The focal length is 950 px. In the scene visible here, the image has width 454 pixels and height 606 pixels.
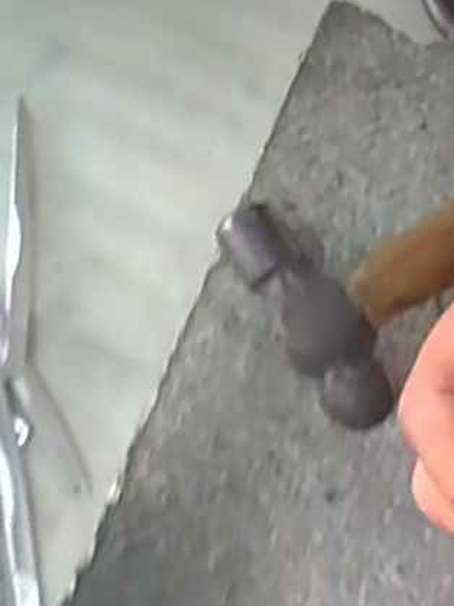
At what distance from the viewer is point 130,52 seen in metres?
0.35

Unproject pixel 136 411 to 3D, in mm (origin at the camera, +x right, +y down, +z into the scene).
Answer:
(-29, 34, 310)

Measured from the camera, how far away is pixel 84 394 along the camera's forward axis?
1.019 feet

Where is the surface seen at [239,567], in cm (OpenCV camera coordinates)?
(0.3, 6.5, 24.9)

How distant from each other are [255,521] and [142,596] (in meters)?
0.03

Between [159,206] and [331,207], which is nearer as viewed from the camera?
[331,207]

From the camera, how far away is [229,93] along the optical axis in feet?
1.14

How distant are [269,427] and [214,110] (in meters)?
0.13

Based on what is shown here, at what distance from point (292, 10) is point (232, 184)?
0.08m

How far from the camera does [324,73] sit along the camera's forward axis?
288mm

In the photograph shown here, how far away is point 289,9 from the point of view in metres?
0.35

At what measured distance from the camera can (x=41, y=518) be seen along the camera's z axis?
0.995 ft

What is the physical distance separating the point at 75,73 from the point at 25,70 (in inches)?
0.74

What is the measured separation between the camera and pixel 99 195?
0.33 meters

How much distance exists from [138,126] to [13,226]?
5.8cm

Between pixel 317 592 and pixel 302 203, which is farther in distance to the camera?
pixel 302 203

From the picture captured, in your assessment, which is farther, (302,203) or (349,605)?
(302,203)

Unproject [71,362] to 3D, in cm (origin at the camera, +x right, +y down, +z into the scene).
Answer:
(-5.1, 1.9, 31.3)

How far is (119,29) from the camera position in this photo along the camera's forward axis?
0.35 m

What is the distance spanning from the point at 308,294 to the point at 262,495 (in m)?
0.05

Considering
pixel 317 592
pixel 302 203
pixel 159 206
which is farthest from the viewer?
pixel 159 206

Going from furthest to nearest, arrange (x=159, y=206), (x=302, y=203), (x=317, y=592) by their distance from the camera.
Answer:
(x=159, y=206) → (x=302, y=203) → (x=317, y=592)

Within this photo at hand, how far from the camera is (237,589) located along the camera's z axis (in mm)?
248
